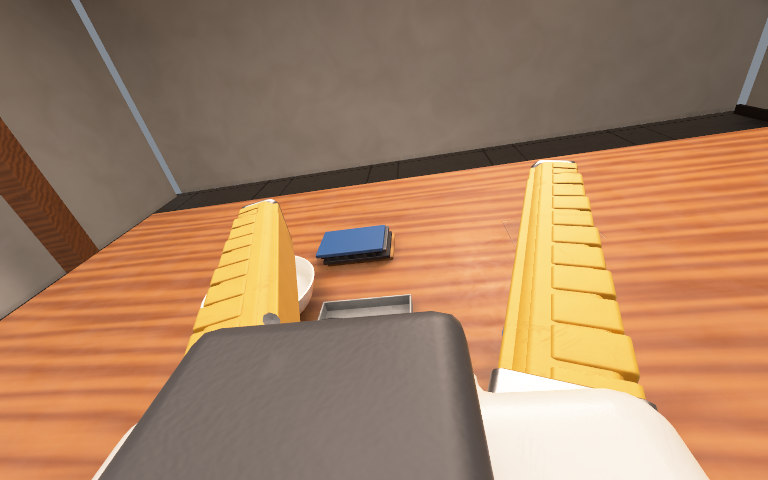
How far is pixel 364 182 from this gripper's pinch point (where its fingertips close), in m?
3.44

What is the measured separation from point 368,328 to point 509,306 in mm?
56

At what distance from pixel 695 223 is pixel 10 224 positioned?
397.7 centimetres

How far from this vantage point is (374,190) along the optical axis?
93.1 centimetres

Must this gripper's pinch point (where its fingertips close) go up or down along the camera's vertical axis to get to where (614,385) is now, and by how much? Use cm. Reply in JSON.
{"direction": "down", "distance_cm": 4.2}

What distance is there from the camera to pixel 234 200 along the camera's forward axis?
377.9cm

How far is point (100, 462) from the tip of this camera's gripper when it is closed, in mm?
480

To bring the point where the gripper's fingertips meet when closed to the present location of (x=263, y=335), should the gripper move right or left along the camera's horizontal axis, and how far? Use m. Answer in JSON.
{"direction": "left", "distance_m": 0.022}

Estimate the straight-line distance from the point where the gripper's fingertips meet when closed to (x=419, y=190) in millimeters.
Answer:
722

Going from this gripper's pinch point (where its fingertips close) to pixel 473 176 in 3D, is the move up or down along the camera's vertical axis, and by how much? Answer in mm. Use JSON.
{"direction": "up", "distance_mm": 155}

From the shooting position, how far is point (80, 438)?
410 mm

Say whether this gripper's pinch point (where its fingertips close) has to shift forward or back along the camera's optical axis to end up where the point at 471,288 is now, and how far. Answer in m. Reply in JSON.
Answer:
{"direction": "forward", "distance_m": 0.350}

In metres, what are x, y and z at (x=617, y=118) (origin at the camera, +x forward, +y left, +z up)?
(3.574, -2.537, 1.320)

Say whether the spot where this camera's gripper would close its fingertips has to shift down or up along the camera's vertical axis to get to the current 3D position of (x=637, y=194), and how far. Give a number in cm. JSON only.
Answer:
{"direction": "up", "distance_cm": 7.5}

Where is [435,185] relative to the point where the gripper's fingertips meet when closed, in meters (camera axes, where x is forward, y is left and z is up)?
(0.718, -0.130, 0.129)

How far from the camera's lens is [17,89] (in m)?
2.71

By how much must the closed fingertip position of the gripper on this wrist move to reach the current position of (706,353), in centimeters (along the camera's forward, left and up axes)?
(19.5, -34.8, -14.3)

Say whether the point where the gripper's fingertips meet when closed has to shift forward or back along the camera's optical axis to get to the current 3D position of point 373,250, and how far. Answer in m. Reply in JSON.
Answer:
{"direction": "forward", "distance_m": 0.441}

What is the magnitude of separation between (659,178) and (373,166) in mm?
3405

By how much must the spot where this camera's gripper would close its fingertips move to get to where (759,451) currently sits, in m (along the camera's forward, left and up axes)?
(0.114, -0.314, -0.199)
